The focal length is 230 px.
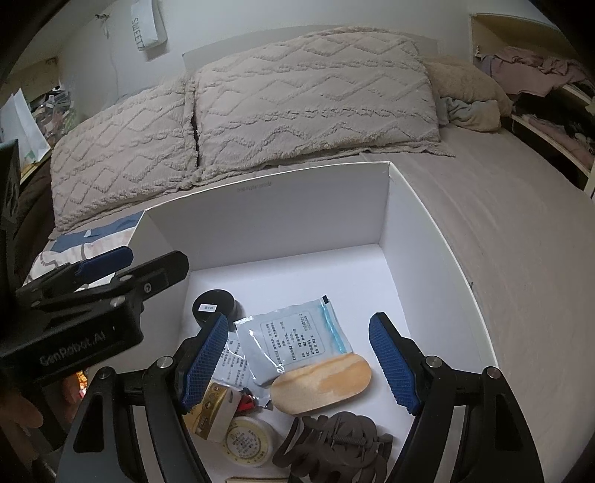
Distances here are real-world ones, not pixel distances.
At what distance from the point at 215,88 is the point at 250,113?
148 mm

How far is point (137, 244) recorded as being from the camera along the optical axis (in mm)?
186

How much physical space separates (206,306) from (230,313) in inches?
1.16

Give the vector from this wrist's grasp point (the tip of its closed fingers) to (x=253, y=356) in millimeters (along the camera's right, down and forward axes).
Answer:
(-43, 55, 63)

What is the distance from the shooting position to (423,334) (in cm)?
16.9

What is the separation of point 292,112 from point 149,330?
1.670 ft

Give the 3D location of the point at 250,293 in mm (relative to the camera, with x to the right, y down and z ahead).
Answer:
(-56, 43, 255)

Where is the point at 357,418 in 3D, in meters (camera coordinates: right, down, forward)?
(0.039, 0.109, 0.123)

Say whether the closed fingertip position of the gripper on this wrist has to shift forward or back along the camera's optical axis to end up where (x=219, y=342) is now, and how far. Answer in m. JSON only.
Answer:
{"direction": "back", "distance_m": 0.036}

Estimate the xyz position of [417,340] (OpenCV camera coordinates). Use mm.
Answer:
(110, 79, 183)

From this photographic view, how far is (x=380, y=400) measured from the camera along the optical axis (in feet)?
0.53

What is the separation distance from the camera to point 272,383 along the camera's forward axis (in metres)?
0.18

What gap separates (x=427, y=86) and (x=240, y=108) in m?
0.50

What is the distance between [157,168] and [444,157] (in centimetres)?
72.9

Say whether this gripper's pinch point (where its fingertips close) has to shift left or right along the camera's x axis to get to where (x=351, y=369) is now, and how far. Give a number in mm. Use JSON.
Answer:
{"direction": "right", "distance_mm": 40}

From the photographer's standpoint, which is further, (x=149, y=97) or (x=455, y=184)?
(x=149, y=97)

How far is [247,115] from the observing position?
18.36 inches

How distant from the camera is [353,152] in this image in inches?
18.95

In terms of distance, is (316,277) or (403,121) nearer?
(316,277)

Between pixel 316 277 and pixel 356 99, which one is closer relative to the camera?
pixel 316 277

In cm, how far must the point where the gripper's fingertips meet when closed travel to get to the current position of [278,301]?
11.7

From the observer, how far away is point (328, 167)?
7.72 inches

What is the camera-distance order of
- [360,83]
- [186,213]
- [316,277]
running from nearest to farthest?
[186,213] < [316,277] < [360,83]

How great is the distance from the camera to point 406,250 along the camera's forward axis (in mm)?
193

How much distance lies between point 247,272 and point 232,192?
4.12 inches

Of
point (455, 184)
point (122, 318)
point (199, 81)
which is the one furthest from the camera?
point (199, 81)

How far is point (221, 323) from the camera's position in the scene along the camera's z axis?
0.10 metres
